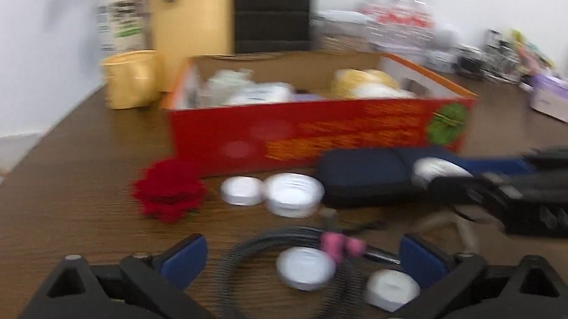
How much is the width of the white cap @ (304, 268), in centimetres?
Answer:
3.7
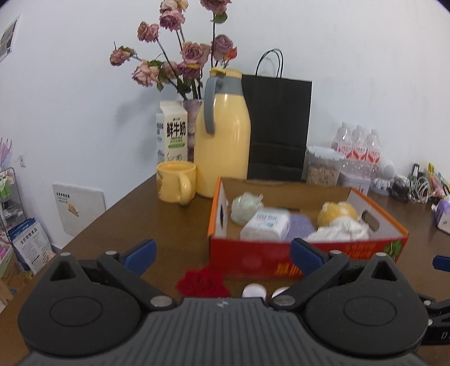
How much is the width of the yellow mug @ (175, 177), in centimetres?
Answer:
9.1
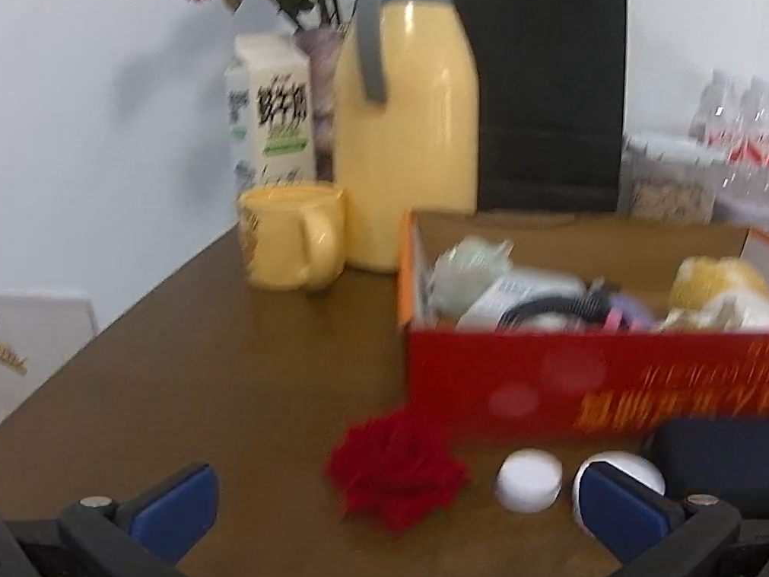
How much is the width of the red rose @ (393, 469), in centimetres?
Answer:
5.1
